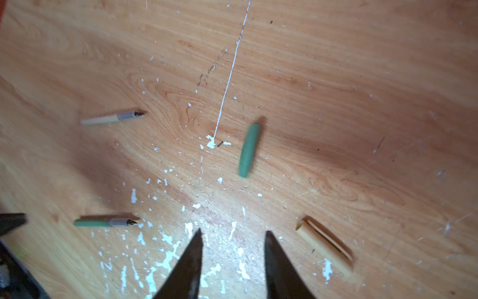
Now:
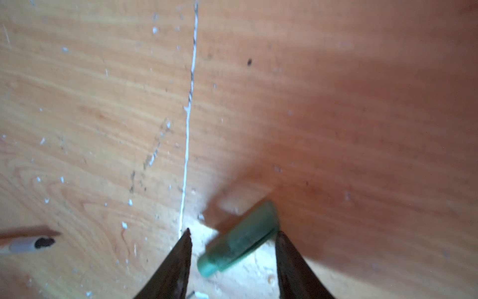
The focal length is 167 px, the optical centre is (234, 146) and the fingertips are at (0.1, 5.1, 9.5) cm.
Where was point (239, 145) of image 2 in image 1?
[260, 60]
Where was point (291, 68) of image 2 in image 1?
[289, 25]
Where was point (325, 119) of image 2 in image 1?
[302, 48]
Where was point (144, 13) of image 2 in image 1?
out of view
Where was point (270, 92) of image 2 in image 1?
[279, 35]
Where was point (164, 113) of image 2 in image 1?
[225, 44]
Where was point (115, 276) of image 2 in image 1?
[176, 136]
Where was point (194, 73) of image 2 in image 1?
[244, 26]
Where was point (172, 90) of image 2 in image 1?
[231, 33]
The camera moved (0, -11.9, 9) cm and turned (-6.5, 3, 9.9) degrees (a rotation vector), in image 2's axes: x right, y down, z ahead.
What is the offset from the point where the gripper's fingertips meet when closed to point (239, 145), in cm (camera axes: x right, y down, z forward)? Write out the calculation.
Match in image 1: (260, 60)
Lens distortion: small, but non-square pixels can throw off triangulation
Depth ≈ 9.6 cm
Right of the camera = (x − centre x) × depth ÷ focal length = (239 − 234) × 9.6 ÷ 167 = 0.3 cm
Down from the camera = (y − centre y) × depth ÷ focal length = (145 − 146) × 9.6 ÷ 167 = -0.1 cm
From the fingertips = (right, down, depth) − fingertips = (0.3, -0.1, 9.6) − (0.1, 5.1, 9.5) = (0.2, -5.2, 0.1) cm
Would the fingertips close on that exact spot? no
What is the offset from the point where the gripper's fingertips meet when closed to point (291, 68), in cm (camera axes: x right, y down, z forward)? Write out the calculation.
Match in image 1: (289, 25)
Lens distortion: small, but non-square pixels can throw off triangulation
Depth ≈ 8.6 cm
Right of the camera ≈ 2.9 cm
Down from the camera ≈ -3.7 cm
From the fingertips = (right, down, depth) − fingertips = (2.9, -3.7, 8.6) − (0.1, 5.1, 9.5) = (2.8, -8.8, -0.9) cm
Would the fingertips close on that exact spot? no
